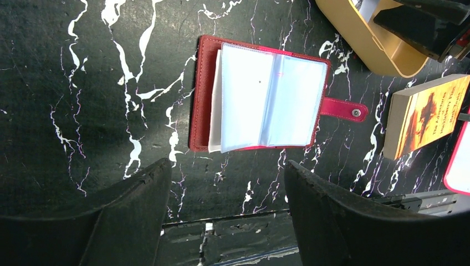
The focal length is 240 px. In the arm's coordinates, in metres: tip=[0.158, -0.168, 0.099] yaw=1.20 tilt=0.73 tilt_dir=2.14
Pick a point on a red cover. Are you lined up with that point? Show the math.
Red cover: pixel (338, 108)
Going straight down, the gripper lands at: (184, 129)
Offset right in the image ≈ 0.185 m
Offset up in the image ≈ 0.007 m
Image right, in the arm's axes = (cos(yaw), sin(yaw)) = (cos(1.20), sin(1.20)) = (0.362, 0.932)
Image up, in the arm's axes = (-sin(yaw), cos(yaw)) = (-0.932, 0.362)
Move = offset right × image right + offset up × image up = 0.185 × (0.362, 0.932) + 0.007 × (-0.932, 0.362) = (0.060, 0.175) m
Target = tip + move = (0.158, -0.168) + (0.060, 0.175) = (0.218, 0.007) m
Length of the move = √(0.060² + 0.175²) = 0.185 m
Lined up (within 0.02 m)? 0.185 ≥ 0.02, so no
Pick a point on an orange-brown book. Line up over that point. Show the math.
Orange-brown book: pixel (425, 107)
Going straight down, the gripper lands at: (184, 129)
Offset right in the image ≈ 0.375 m
Offset up in the image ≈ -0.007 m (measured in the arm's xy plane; from this camera angle, the point appears above the landing spot)
Image right, in the arm's axes = (cos(yaw), sin(yaw)) = (cos(1.20), sin(1.20)) = (0.362, 0.932)
Image up, in the arm's axes = (-sin(yaw), cos(yaw)) = (-0.932, 0.362)
Move = offset right × image right + offset up × image up = 0.375 × (0.362, 0.932) + (-0.007) × (-0.932, 0.362) = (0.142, 0.347) m
Target = tip + move = (0.158, -0.168) + (0.142, 0.347) = (0.300, 0.179) m
Length of the move = √(0.142² + 0.347²) = 0.375 m
Lined up before moving (within 0.02 m)? 0.375 ≥ 0.02, so no
